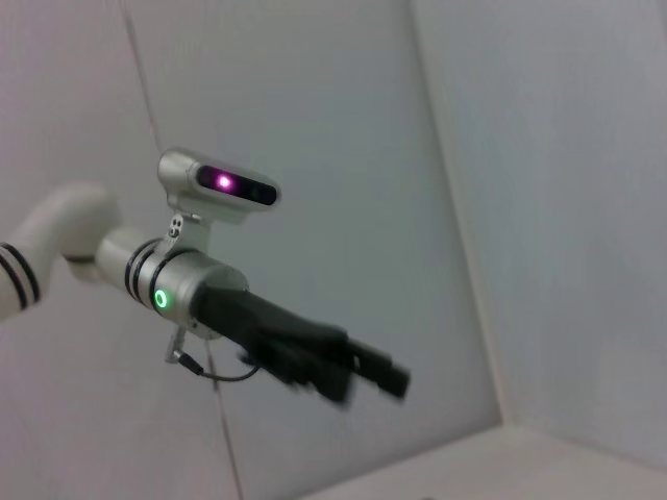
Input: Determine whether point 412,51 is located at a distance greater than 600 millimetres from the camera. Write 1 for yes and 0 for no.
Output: 1
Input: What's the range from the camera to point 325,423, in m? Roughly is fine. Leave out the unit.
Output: 0.90
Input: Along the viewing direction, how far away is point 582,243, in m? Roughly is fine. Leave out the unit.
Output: 0.80
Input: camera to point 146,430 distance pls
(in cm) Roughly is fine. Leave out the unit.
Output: 81
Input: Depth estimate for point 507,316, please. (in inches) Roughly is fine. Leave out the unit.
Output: 38
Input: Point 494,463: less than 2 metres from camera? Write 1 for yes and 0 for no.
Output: 1
